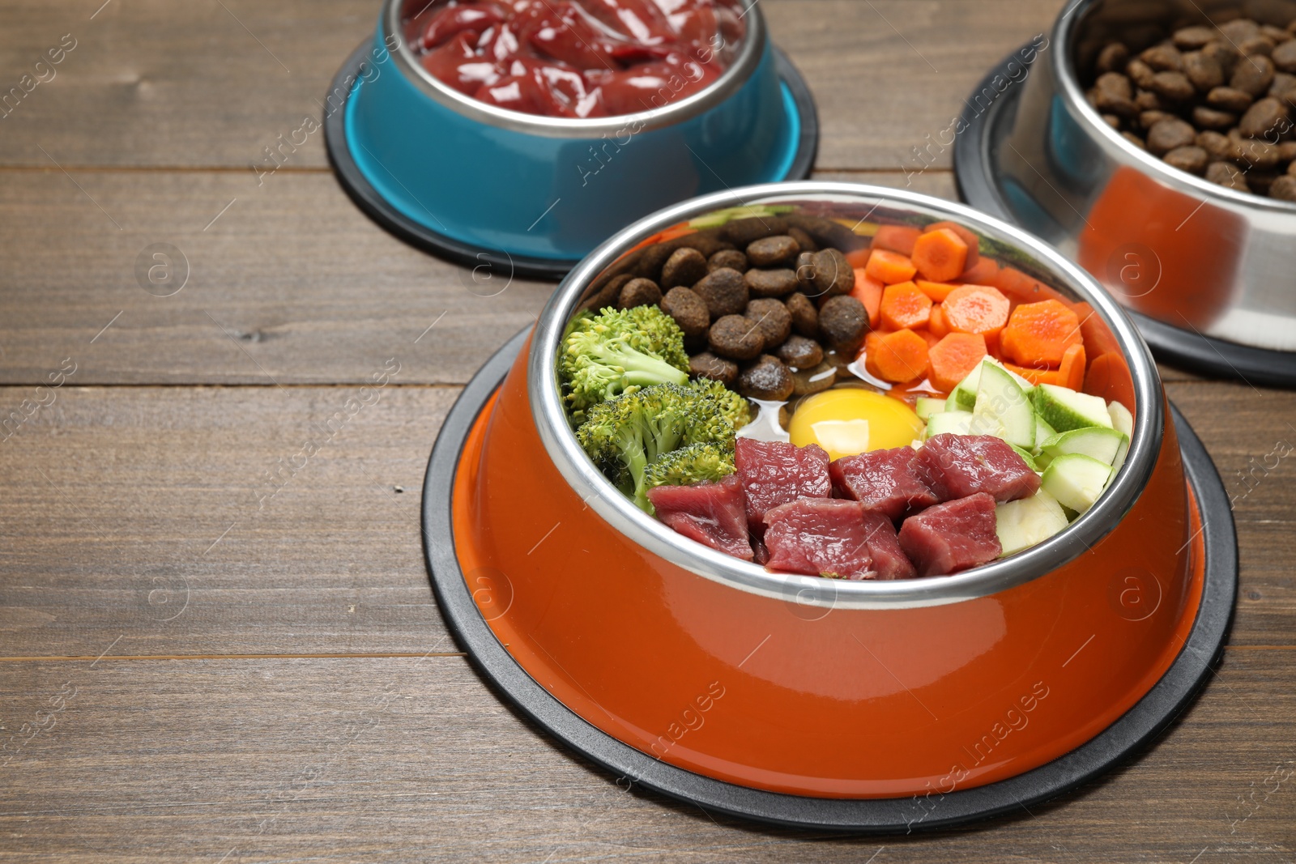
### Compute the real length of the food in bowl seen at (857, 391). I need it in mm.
At its longest, the food in bowl seen at (857, 391) measures roughly 161 mm.

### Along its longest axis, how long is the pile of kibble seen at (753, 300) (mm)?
The maximum extent of the pile of kibble seen at (753, 300) is roughly 79 mm.

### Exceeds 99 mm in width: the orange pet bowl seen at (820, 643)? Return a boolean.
true

